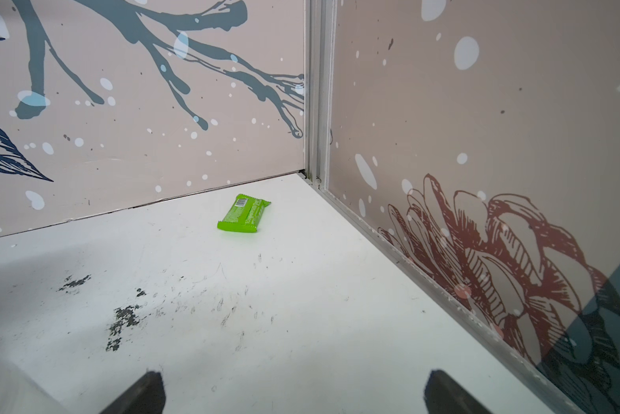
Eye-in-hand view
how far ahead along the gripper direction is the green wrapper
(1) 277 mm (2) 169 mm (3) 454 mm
(1) 277 mm
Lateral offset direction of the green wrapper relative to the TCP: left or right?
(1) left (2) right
(1) left
